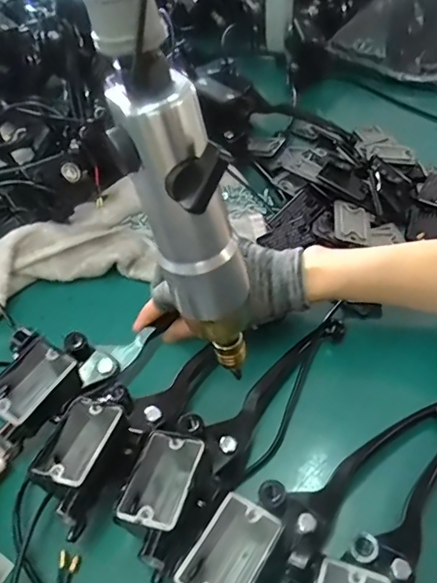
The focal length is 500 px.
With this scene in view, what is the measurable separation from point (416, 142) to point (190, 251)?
578 millimetres

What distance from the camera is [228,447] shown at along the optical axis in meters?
0.325

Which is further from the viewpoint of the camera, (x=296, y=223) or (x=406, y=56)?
(x=406, y=56)

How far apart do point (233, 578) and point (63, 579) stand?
105mm

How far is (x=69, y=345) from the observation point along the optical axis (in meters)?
0.369

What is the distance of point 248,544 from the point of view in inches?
11.32

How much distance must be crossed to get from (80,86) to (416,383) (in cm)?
50.8

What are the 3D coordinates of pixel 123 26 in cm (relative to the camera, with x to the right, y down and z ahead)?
(-3.1, -9.0, 17.1)

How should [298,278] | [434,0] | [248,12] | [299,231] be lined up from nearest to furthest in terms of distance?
1. [298,278]
2. [299,231]
3. [434,0]
4. [248,12]

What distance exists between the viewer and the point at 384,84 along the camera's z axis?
0.703 meters

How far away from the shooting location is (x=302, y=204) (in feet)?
1.587

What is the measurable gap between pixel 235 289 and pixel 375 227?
0.868ft

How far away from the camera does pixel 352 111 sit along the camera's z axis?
73.3cm

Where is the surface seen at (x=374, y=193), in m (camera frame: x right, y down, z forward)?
(0.156, -0.098, 0.485)

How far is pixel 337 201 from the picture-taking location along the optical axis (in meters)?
0.484

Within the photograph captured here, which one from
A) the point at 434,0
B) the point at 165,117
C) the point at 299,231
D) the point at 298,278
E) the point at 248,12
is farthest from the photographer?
the point at 248,12

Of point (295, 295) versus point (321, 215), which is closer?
point (295, 295)

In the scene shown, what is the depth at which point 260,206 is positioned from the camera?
1.727ft

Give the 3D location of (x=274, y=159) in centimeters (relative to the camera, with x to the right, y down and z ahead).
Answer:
(6.6, -15.4, 57.3)

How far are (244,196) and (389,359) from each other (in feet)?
0.744

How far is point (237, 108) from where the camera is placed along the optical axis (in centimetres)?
57.2

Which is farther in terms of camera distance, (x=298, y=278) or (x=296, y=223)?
(x=296, y=223)

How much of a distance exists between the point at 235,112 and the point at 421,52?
1.171ft
